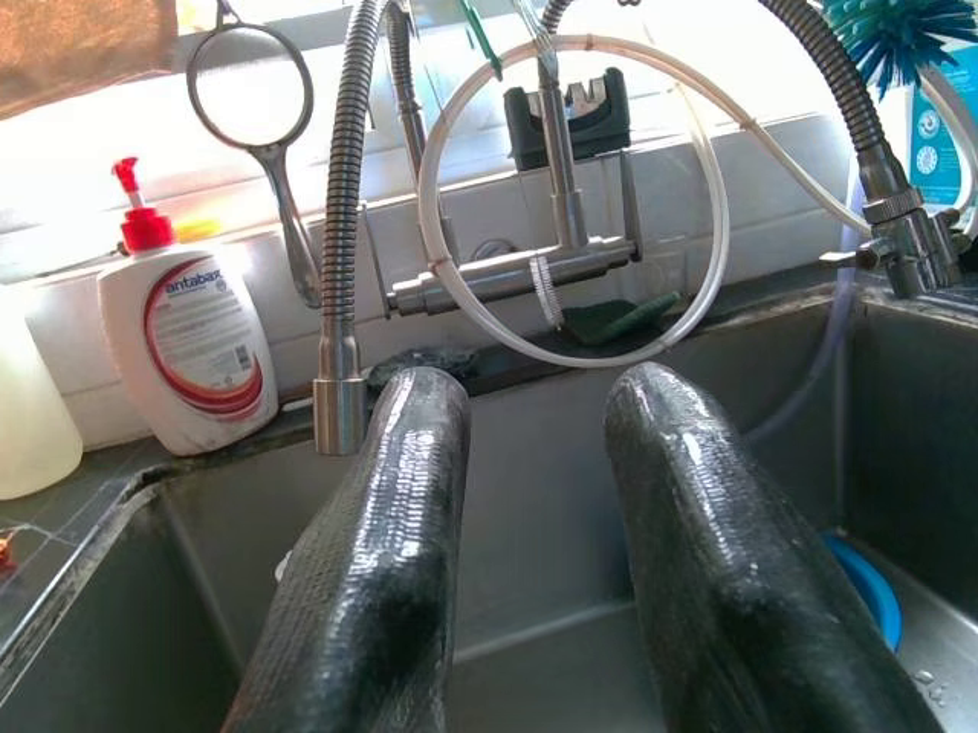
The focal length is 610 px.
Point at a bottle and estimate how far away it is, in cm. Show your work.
Location: (185, 335)
Endpoints: (114, 165), (229, 443)
Size in pixels = sqrt((229 - 114)**2 + (443 - 165)**2) = 301 px
Physical size ~ 19.2 cm
Distance = focal length * physical size / size in pixels = 610 * 19.2 / 301 = 38.9 cm
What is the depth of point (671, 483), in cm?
7.0
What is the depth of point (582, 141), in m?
0.467
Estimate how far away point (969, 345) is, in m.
0.378
